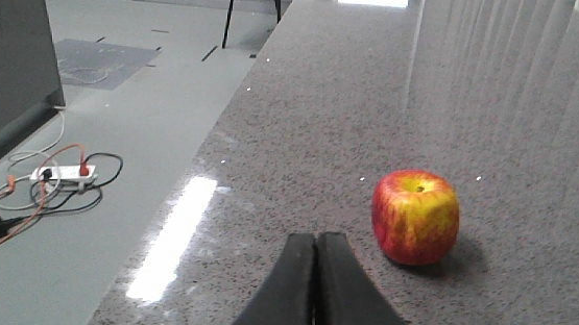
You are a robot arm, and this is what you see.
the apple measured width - 0.068 m
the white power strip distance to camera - 1.920 m
